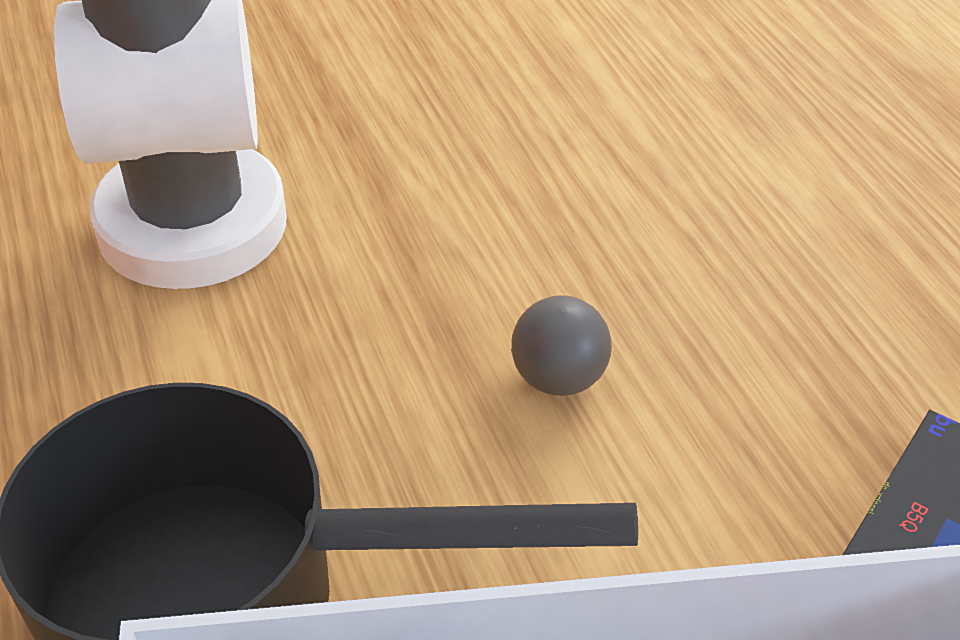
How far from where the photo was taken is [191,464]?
29.92 inches

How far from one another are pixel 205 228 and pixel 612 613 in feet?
1.566

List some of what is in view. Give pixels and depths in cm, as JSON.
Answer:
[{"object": "ball", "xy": [561, 345], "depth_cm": 78.7}]

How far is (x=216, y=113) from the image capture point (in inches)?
32.16

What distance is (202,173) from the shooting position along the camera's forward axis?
2.854ft

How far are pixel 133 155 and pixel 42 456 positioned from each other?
0.247 meters

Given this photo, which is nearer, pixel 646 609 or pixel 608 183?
pixel 646 609

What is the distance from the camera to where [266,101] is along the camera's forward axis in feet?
3.502

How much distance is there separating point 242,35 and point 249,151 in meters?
0.140

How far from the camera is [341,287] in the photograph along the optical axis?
0.906 m

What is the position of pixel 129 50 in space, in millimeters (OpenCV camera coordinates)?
(-226, -174, 797)

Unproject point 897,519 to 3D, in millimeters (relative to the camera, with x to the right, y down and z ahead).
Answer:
(244, 116, 722)

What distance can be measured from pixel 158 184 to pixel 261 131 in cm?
18.5

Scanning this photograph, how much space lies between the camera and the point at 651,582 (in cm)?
53.5

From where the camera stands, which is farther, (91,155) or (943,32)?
(943,32)

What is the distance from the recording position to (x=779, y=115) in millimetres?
1058

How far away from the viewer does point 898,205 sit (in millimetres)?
975

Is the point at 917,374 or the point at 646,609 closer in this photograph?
the point at 646,609
